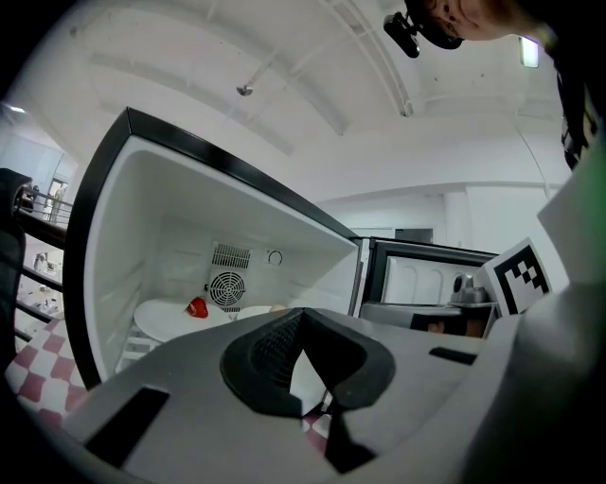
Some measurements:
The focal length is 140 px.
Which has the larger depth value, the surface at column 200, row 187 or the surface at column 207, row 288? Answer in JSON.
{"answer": "surface at column 207, row 288"}
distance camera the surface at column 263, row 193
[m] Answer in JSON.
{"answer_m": 0.131}
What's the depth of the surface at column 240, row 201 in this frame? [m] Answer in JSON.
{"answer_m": 0.136}
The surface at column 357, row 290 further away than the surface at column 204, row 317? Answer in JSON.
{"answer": true}
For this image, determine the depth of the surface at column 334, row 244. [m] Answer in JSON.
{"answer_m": 0.276}
